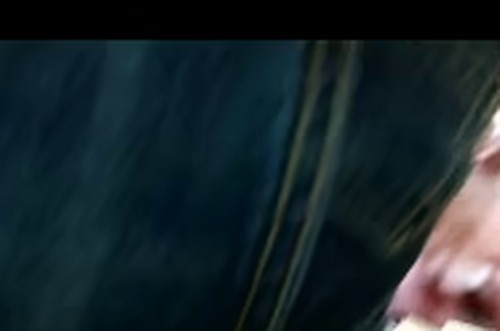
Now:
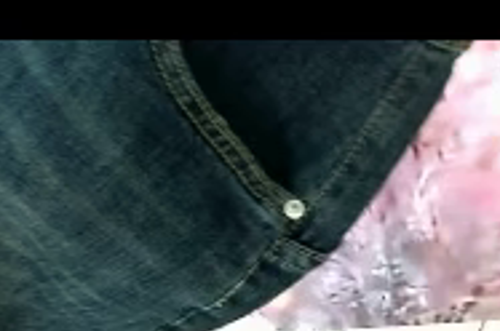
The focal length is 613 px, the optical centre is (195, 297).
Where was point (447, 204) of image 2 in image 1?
out of view
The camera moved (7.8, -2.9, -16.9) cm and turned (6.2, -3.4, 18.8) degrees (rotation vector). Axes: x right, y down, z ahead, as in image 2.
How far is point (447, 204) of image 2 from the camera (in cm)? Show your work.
In image 1: out of view, so can't triangulate
Depth ≈ 21.6 cm
